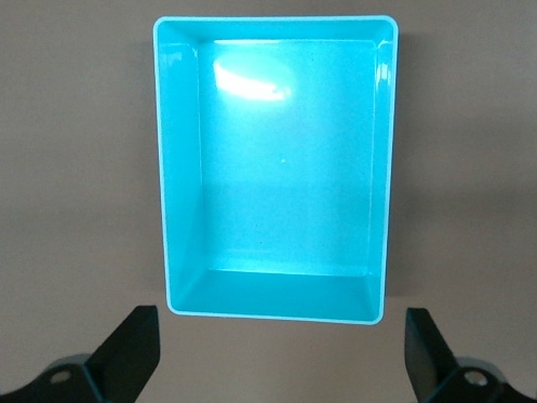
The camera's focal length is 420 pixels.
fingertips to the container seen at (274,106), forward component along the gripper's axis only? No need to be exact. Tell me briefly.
Approx. 37 centimeters.

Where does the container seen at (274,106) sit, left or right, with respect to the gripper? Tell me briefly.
From what I can see, left.

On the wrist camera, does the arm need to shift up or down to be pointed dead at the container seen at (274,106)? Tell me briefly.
Up, in the camera frame.

